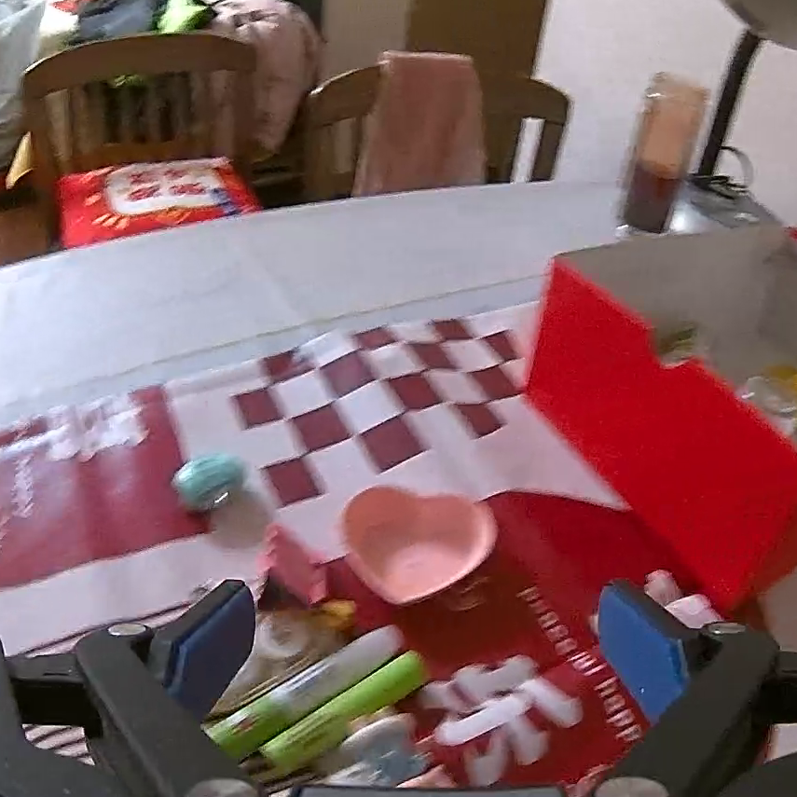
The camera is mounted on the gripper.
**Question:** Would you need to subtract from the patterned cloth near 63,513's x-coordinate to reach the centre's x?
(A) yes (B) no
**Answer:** (B)

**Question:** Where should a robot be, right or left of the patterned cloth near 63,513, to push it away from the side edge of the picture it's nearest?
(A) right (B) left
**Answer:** (B)

